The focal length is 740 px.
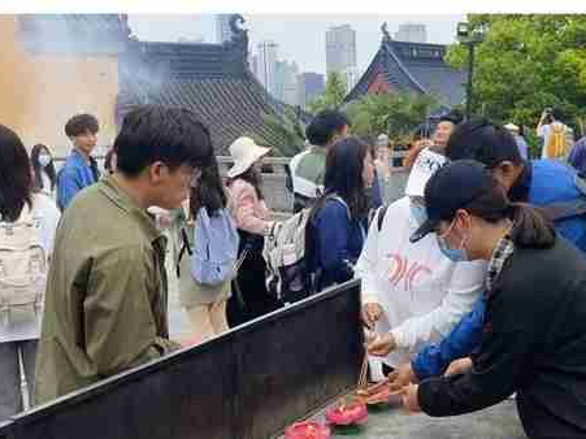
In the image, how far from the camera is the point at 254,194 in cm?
401

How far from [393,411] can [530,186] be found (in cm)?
106

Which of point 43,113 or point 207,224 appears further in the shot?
point 43,113

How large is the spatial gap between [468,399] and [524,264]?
1.39 ft

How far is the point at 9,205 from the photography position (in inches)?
110

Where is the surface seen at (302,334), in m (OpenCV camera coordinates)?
(0.03, 0.35, 2.26)

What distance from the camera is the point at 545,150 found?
9578 millimetres

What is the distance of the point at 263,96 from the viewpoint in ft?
68.8

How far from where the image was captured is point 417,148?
4844 millimetres

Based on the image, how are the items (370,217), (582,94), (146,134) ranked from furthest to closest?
(582,94) > (370,217) > (146,134)

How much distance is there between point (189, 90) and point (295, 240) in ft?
58.4

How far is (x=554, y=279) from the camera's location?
1733mm

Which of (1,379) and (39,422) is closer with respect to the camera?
(39,422)

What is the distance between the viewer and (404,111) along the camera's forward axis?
1751 centimetres

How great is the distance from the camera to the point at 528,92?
16.3 metres

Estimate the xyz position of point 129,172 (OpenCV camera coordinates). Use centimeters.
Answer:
(-38, -11, 171)

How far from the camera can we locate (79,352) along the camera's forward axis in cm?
170

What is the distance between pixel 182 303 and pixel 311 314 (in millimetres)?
1683

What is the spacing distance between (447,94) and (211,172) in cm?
2352

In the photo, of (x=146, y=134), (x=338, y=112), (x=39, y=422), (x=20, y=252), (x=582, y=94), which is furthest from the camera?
(x=582, y=94)

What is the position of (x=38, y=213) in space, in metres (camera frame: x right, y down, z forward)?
(-0.99, -0.02, 2.87)

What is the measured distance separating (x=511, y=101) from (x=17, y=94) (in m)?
10.9

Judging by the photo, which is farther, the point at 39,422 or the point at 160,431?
the point at 160,431
